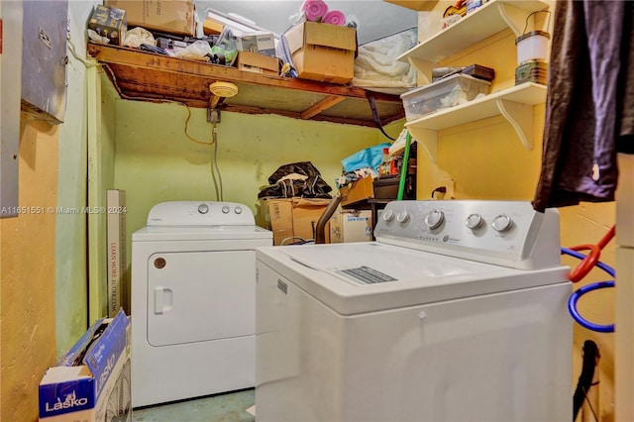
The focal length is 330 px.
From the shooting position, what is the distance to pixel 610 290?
3.41 feet

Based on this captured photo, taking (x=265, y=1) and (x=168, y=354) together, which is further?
(x=265, y=1)

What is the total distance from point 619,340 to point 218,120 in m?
2.74

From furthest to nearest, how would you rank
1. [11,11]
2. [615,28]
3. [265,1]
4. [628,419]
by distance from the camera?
1. [265,1]
2. [11,11]
3. [628,419]
4. [615,28]

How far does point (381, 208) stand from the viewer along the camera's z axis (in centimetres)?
192

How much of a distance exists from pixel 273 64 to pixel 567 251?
1847 millimetres

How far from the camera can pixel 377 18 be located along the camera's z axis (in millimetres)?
2416

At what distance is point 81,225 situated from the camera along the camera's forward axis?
164 cm

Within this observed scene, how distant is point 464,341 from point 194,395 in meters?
1.68

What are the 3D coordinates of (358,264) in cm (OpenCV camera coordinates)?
(12, 16, 95)

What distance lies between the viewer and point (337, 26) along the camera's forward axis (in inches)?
79.3

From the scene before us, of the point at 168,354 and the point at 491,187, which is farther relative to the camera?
the point at 168,354

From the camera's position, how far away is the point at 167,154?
8.63 feet

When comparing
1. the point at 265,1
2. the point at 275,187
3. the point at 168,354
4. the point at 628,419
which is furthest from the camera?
the point at 275,187

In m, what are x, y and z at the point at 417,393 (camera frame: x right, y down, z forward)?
(0.21, 0.39, 0.69)

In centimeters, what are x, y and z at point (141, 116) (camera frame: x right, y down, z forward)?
(-138, -74, 256)

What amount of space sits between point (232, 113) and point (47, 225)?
190cm

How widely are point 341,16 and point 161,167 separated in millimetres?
1738

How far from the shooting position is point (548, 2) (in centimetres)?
120

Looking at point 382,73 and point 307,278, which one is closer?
point 307,278

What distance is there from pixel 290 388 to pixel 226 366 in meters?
1.16

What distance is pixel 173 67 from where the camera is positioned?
6.19ft

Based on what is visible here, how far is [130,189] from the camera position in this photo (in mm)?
2518
